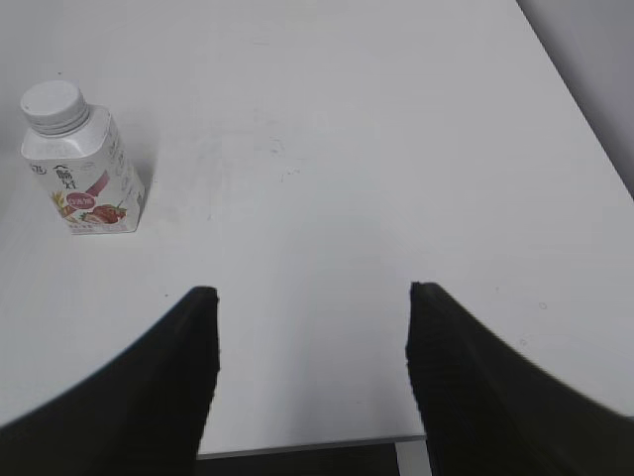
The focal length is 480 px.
Input: The bottle's position minus the fingertip position, in camera axes x right, y down, z forward, units of metres: what is it?
Output: (-0.173, -0.077, 0.225)
